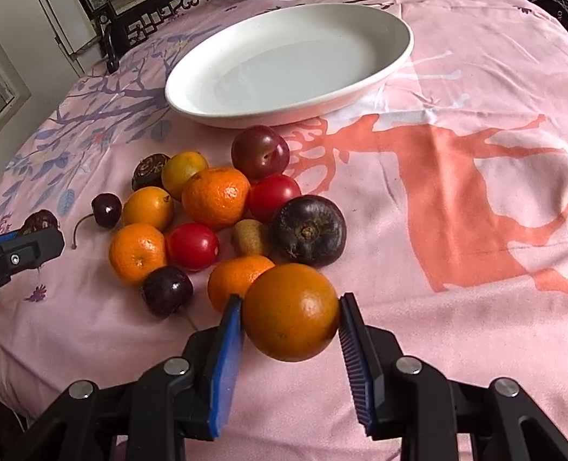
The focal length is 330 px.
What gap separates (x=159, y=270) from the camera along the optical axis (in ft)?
0.606

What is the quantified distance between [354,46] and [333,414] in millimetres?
339

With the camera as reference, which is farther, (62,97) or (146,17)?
(62,97)

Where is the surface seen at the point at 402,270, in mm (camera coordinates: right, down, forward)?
(63, 22, 170)

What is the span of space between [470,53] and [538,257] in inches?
9.44

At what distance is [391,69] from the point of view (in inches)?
8.88

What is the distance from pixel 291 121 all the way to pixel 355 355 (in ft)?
0.647

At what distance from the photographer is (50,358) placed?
0.572 ft

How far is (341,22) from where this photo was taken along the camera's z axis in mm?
341

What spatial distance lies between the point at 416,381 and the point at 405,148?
0.186 metres

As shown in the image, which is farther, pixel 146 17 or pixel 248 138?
pixel 146 17

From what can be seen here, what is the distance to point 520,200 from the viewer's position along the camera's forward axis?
167 millimetres

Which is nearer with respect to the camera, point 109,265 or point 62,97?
point 109,265

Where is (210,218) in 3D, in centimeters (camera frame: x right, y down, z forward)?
(-4.5, -0.7, 19.9)

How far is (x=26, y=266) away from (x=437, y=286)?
0.735 ft

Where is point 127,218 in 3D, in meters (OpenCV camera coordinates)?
(-0.109, -0.008, 0.214)

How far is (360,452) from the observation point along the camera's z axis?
115mm

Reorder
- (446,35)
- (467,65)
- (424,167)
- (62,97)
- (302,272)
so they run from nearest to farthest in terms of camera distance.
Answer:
1. (302,272)
2. (424,167)
3. (467,65)
4. (446,35)
5. (62,97)

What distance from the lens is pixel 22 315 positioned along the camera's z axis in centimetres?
20.8

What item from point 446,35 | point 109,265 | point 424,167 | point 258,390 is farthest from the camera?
point 446,35

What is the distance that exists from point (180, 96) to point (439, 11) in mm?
349

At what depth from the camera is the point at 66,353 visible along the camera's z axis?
176mm

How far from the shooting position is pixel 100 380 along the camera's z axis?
16.1 cm
